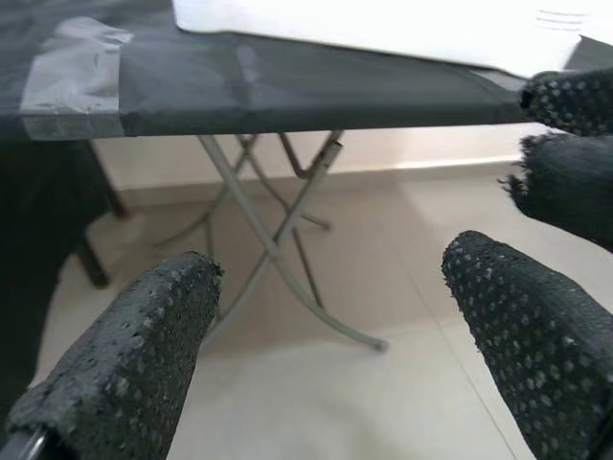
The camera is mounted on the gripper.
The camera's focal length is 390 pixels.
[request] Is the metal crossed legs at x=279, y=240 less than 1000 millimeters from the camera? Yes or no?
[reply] Yes
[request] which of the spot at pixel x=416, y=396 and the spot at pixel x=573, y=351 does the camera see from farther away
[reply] The spot at pixel x=416, y=396
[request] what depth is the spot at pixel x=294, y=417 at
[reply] 802 millimeters
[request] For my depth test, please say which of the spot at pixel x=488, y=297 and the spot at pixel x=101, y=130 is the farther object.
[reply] The spot at pixel x=101, y=130
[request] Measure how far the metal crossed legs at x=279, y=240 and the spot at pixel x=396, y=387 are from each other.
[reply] 443 millimeters
